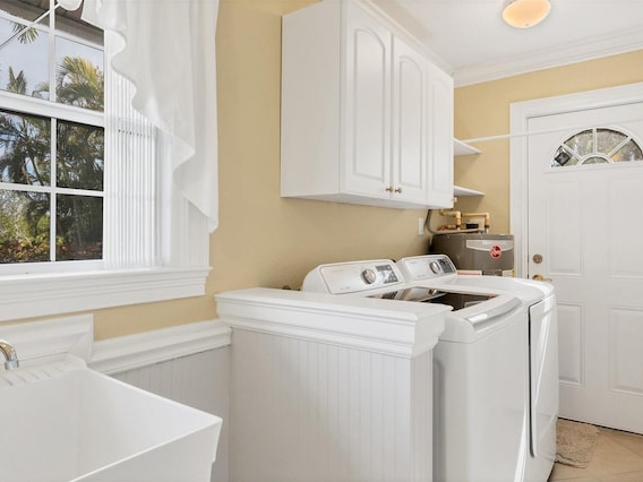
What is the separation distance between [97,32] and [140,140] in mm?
360

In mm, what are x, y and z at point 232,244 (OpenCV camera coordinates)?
(-332, 15, 1728)

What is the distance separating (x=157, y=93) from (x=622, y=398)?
125 inches

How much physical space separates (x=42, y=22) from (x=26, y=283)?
2.47ft

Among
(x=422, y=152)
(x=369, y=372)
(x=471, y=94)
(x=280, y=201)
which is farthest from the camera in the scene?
(x=471, y=94)

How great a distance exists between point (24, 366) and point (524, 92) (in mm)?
3265

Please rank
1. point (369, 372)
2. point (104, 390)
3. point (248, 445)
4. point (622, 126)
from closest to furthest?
point (104, 390) → point (369, 372) → point (248, 445) → point (622, 126)

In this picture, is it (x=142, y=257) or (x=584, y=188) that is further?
(x=584, y=188)

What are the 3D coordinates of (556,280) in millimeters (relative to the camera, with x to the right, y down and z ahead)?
(1610, 268, 3105)

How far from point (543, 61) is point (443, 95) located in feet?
3.60

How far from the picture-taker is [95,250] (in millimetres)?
1444

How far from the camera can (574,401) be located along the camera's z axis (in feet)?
9.87

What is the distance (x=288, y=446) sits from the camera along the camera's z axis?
1.46m

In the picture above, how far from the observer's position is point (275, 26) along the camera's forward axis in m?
1.92

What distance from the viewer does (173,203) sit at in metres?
1.51

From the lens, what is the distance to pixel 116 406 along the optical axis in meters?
1.02

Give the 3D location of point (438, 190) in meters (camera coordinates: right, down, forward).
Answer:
(0.64, -0.27, 2.48)

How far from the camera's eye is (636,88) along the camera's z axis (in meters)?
2.79

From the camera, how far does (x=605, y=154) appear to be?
2.95 meters

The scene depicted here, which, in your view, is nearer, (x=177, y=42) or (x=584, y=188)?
(x=177, y=42)

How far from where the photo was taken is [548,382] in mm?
2061

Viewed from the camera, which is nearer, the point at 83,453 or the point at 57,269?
the point at 83,453

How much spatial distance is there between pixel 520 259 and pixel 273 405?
2358 millimetres
